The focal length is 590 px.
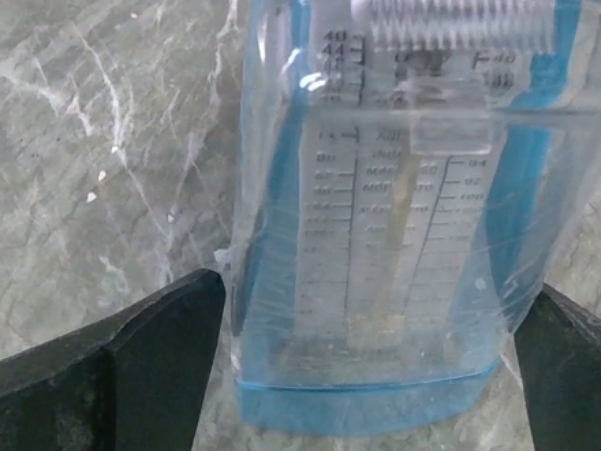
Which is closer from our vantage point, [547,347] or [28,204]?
[547,347]

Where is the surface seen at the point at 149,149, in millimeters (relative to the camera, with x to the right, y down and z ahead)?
(-66, -34, 276)

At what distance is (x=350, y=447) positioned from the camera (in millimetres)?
228

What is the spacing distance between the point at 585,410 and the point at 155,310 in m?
0.08

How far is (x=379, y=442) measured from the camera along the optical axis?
0.23m

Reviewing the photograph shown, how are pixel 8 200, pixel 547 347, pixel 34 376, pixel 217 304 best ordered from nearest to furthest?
pixel 34 376
pixel 547 347
pixel 217 304
pixel 8 200

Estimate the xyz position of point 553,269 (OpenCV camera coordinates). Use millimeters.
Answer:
(112, 20, 248)

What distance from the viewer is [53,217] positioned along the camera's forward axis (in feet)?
0.87

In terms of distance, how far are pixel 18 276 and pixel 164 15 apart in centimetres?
14.0

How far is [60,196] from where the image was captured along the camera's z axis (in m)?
0.27

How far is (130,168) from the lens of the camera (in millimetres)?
273

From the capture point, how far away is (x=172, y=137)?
278 millimetres

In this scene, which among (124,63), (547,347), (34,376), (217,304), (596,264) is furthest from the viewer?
(124,63)

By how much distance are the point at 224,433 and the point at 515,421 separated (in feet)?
0.37

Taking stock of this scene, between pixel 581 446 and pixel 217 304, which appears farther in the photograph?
pixel 217 304

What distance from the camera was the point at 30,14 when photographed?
0.30 metres

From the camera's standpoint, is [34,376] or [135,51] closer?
[34,376]

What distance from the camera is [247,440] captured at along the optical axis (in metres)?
0.23

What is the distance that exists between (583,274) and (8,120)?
0.27 meters

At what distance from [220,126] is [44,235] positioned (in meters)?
0.09

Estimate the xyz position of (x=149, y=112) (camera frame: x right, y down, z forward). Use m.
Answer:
(-0.068, -0.052, 0.282)

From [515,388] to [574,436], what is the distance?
0.482ft

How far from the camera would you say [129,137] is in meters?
0.28
